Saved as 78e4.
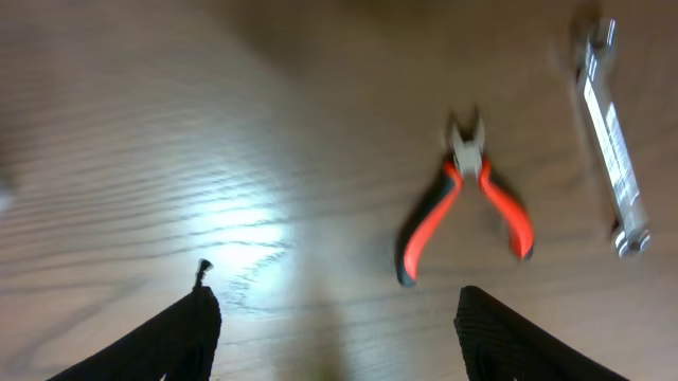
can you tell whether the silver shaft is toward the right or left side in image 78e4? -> right
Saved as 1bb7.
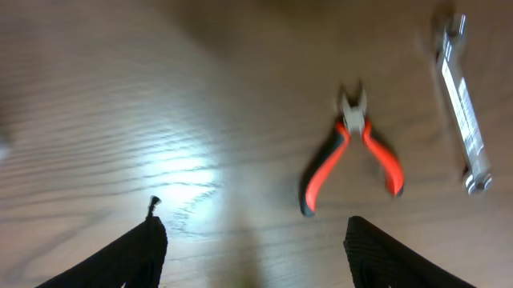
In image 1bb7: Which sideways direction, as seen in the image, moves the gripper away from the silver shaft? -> left
